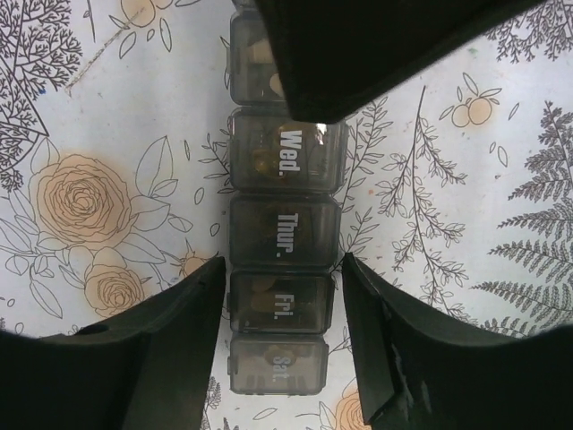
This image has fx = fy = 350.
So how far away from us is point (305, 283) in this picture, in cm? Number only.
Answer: 13.1
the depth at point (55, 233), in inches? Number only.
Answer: 5.8
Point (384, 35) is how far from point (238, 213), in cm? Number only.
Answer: 7.7
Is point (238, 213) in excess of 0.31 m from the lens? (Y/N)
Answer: N
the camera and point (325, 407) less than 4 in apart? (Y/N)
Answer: N
